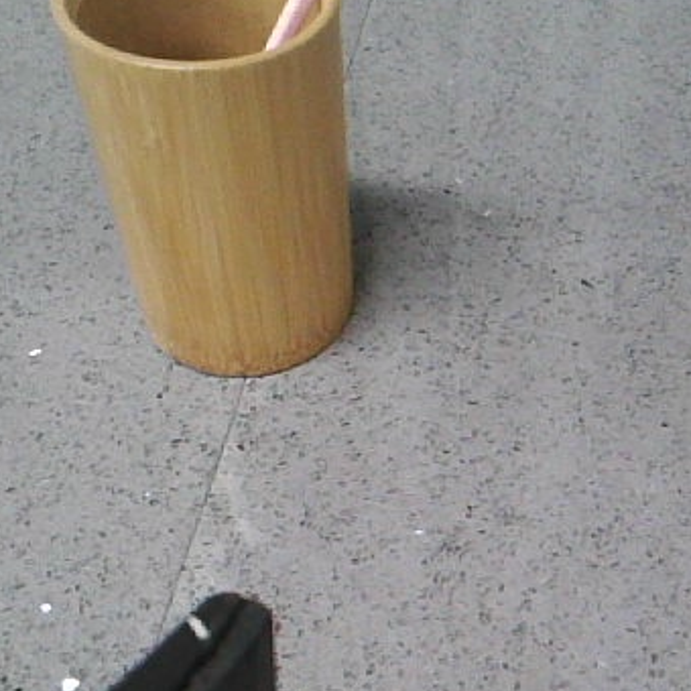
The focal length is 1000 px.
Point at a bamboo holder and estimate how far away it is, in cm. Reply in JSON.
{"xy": [216, 133], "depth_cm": 28.5}
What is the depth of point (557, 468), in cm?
34.9
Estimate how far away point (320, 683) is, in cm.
29.7
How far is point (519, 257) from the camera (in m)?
0.42
